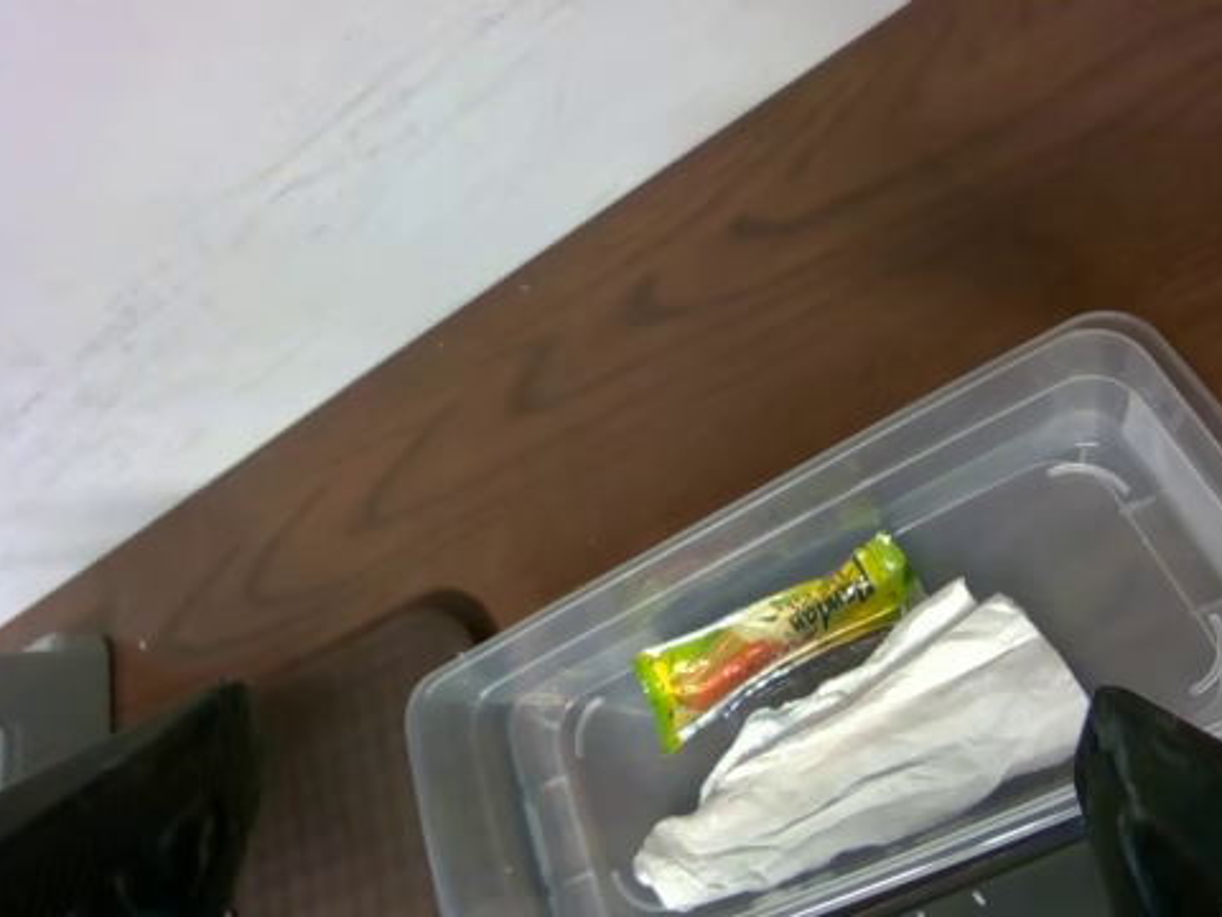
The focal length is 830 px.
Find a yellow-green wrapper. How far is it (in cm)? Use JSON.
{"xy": [721, 661], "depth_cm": 36.4}
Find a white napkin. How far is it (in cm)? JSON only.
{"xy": [879, 755], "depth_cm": 32.8}
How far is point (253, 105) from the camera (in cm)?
39.9
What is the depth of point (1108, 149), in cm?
38.6
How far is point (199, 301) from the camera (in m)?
0.48
